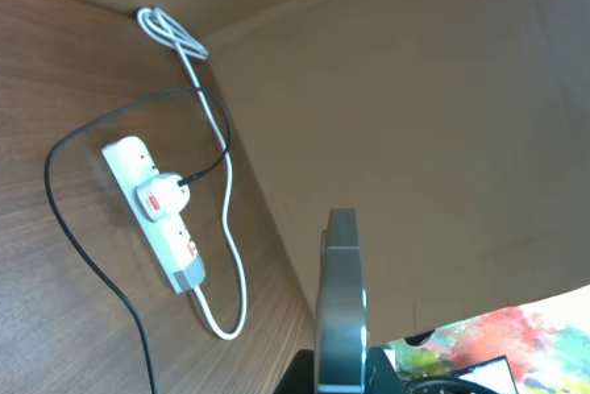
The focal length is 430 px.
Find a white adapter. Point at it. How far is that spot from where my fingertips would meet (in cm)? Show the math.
Where the fingertips would meet: at (335, 370), depth ≈ 9.5 cm
White adapter: at (158, 198), depth ≈ 49.1 cm
Ahead = object depth − fingertip depth = 49.1 − 9.5 = 39.6 cm
Right of the fingertips ≈ -20.7 cm
Down from the fingertips ≈ -5.8 cm
Straight-line distance = √(ahead² + right² + down²) = √(39.6² + (-20.7)² + (-5.8)²) = 45.1 cm
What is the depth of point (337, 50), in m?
0.830
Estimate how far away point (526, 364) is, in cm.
250.1
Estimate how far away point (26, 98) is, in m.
0.416
